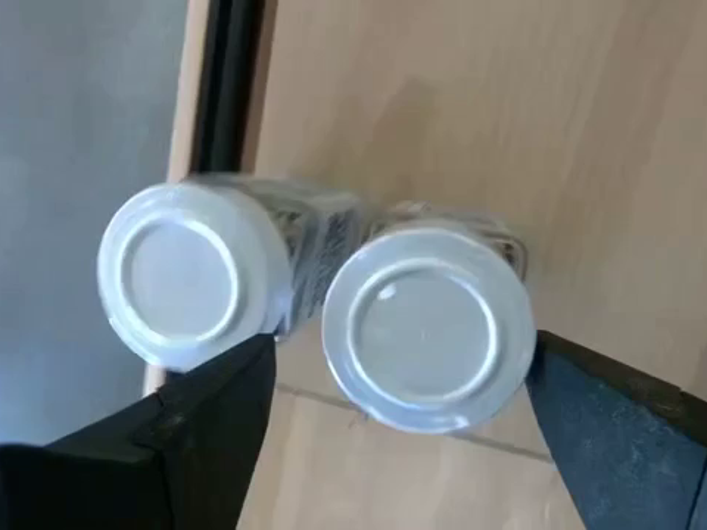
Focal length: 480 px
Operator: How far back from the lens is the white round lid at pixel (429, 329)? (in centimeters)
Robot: 9.8 cm
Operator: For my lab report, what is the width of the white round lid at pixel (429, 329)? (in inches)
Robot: 1.7 in
